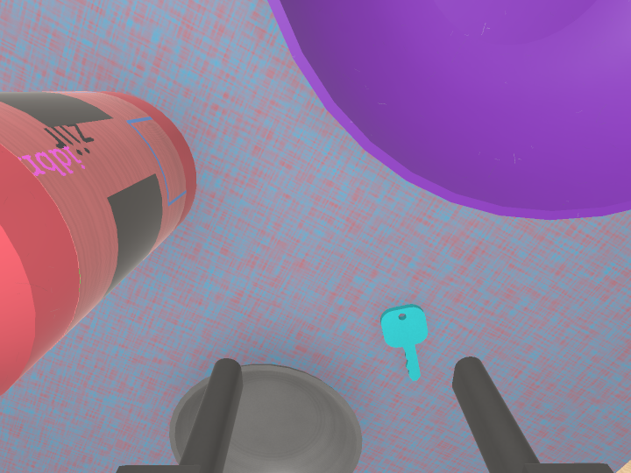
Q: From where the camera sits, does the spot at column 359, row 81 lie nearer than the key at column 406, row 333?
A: yep
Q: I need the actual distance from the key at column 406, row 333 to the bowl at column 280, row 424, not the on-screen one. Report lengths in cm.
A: approx 9.1 centimeters
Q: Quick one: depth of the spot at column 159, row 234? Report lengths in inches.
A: I'd say 5.7 inches.
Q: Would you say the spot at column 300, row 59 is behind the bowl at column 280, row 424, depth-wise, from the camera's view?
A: nope
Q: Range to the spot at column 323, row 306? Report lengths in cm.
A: Its depth is about 20.0 centimeters.
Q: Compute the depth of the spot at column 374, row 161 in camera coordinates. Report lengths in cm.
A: About 17.3 centimeters from the camera.
